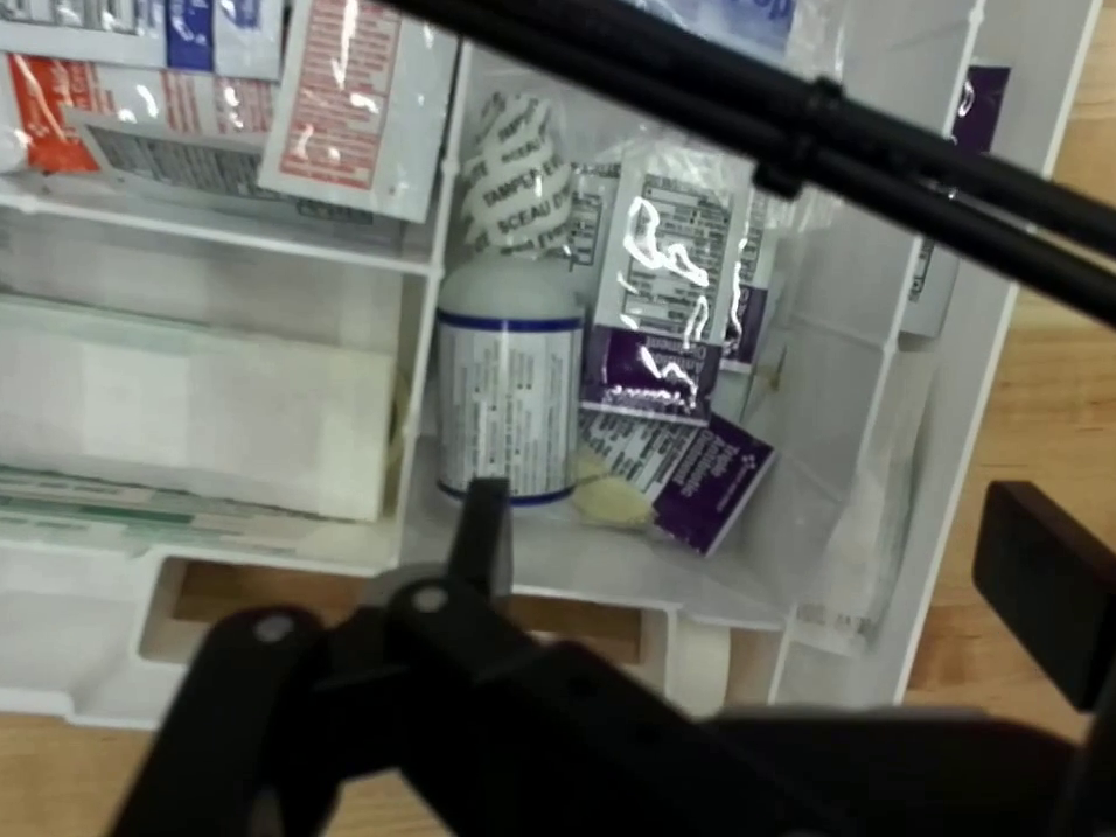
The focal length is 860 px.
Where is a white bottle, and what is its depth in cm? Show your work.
Position in the image: (508, 304)
Edge pixels: (438, 376), (578, 383)
Span in pixels = sqrt((578 - 438)^2 + (383 - 376)^2) = 140 px
True span: about 3.2 cm
Depth = focal length * true span / span in pixels = 860 * 3.2 / 140 = 19.7 cm
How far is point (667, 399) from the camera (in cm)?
21.7
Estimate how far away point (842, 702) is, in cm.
23.4
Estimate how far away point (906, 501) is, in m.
0.219
